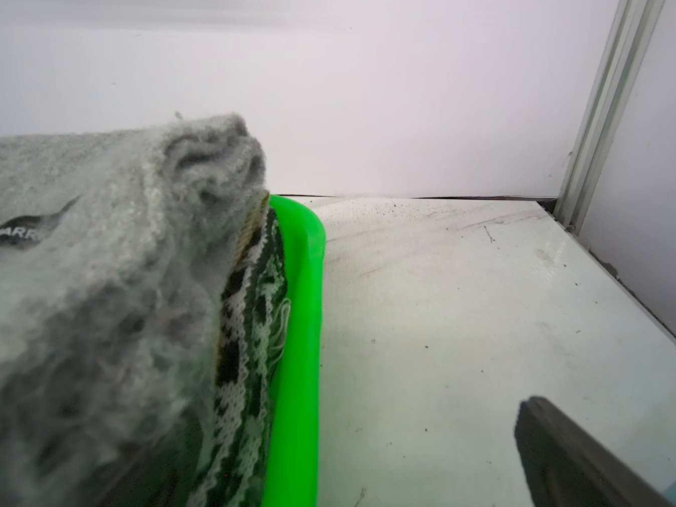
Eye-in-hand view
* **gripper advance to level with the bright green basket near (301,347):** 5.1 centimeters
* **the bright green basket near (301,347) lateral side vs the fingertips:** Left
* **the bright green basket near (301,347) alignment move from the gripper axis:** Left by 2.5 centimeters, down by 2.6 centimeters
